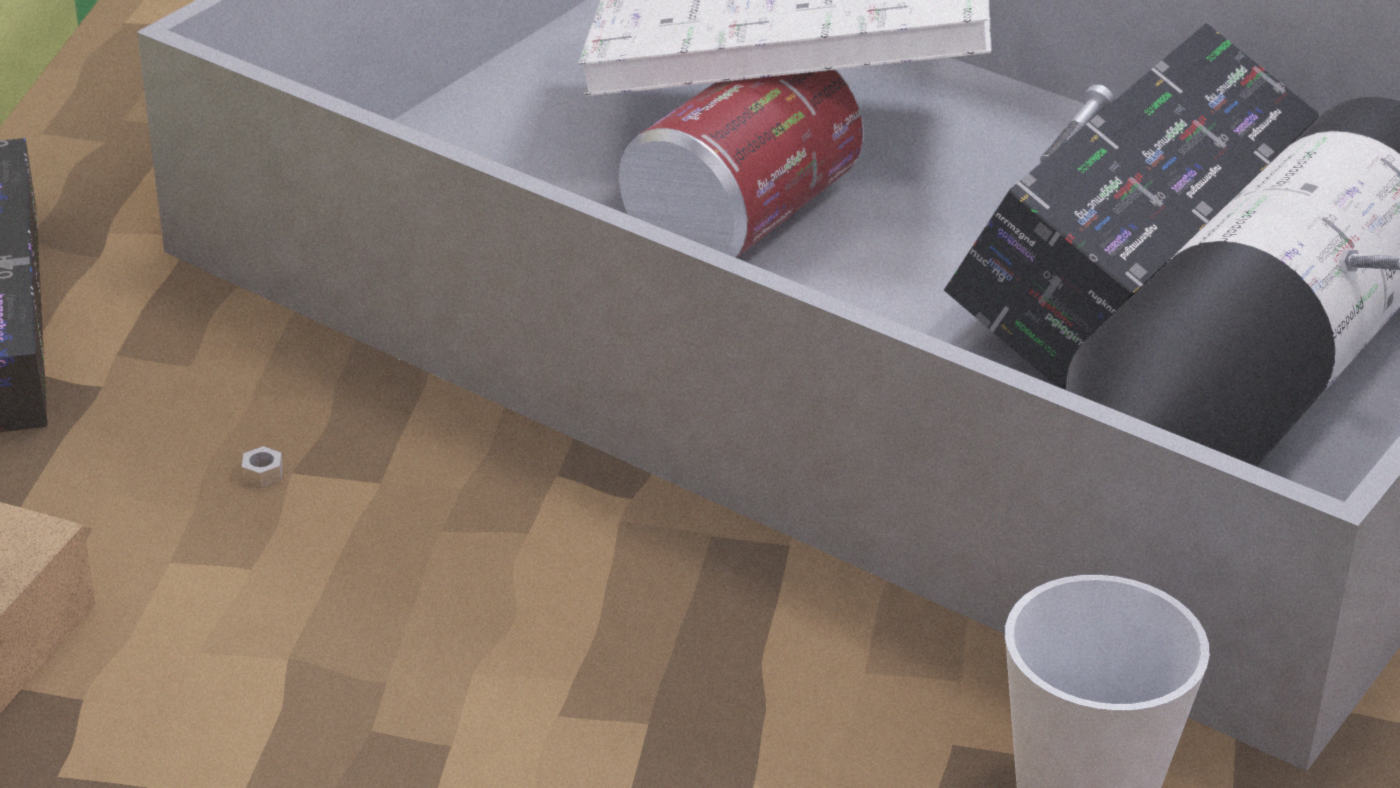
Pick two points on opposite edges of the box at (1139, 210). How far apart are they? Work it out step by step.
Real size: about 7.0 cm
Opposite edges: (1066, 141), (1180, 248)
Size in pixels = sqrt((1180 - 1066)^2 + (248 - 141)^2) = 156 px
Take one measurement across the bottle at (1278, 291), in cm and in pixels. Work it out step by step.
Real size: about 8.6 cm
Opposite edges: (1209, 222), (1349, 362)
Size in pixels = sqrt((1349 - 1209)^2 + (362 - 222)^2) = 198 px
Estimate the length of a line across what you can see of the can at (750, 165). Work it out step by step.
Real size: about 7.2 cm
Opposite edges: (696, 95), (789, 215)
Size in pixels = sqrt((789 - 696)^2 + (215 - 95)^2) = 152 px
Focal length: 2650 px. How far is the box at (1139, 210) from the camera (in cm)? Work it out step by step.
Distance = focal length * real size / size in pixels = 2650 * 7.0 / 156 = 118.9 cm
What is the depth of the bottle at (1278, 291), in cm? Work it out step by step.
Distance = focal length * real size / size in pixels = 2650 * 8.6 / 198 = 115.1 cm
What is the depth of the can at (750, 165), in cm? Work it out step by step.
Distance = focal length * real size / size in pixels = 2650 * 7.2 / 152 = 125.5 cm
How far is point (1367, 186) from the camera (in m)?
1.182
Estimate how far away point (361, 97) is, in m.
1.352
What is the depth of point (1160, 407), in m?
1.069
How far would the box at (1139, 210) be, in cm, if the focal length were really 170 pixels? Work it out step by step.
Distance = focal length * real size / size in pixels = 170 * 7.0 / 156 = 7.6 cm
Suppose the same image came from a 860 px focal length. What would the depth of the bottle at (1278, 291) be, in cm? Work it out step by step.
Distance = focal length * real size / size in pixels = 860 * 8.6 / 198 = 37.4 cm
